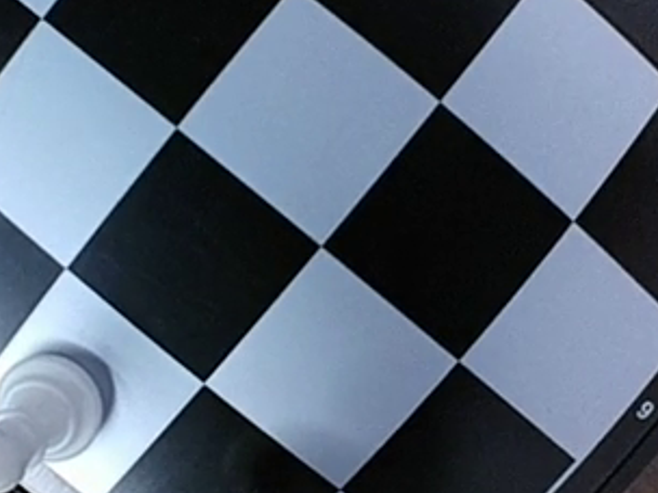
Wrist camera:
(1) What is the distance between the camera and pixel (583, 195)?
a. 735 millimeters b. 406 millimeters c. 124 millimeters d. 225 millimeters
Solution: c
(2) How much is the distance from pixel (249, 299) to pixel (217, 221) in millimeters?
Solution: 14 millimeters
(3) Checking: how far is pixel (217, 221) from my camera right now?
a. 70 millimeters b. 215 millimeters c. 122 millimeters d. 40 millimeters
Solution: c
